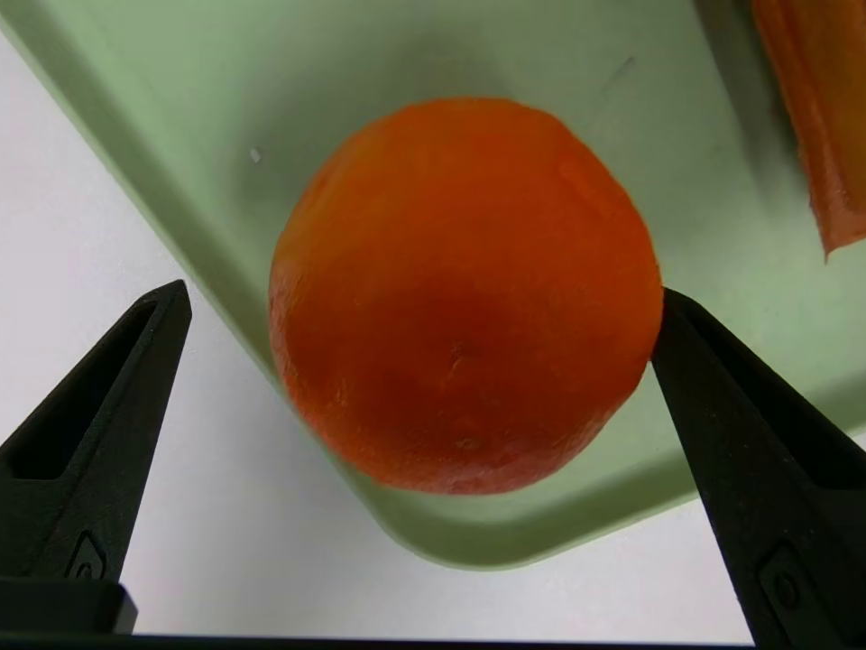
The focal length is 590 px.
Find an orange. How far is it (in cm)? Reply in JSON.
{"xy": [466, 278], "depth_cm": 8.3}
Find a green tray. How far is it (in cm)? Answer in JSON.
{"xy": [189, 82], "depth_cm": 14.3}
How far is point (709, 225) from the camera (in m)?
0.142
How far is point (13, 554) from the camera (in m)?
0.063
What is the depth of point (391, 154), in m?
0.092
